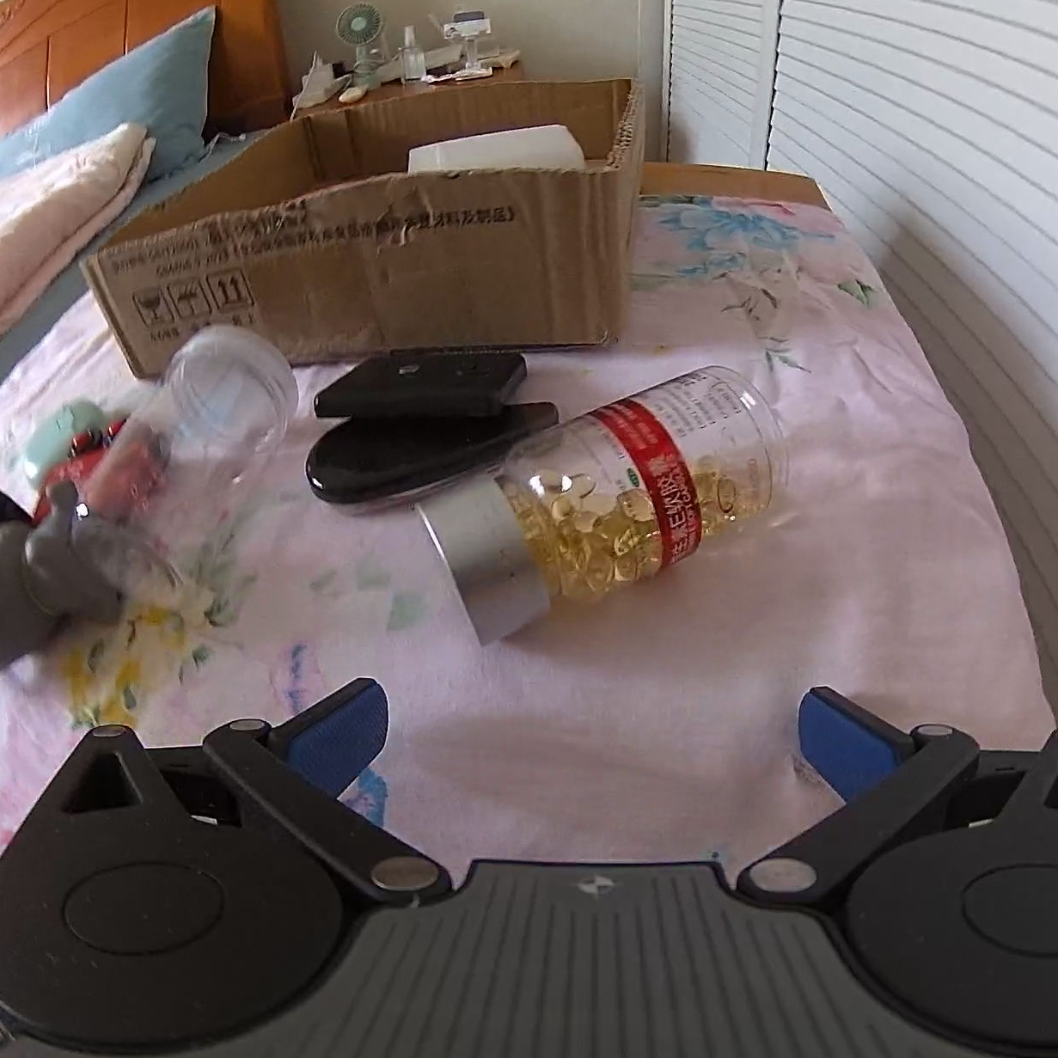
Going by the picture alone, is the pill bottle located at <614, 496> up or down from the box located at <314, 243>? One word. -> down
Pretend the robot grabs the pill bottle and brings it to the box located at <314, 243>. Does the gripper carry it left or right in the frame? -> left
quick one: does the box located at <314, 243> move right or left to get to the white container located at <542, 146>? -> right
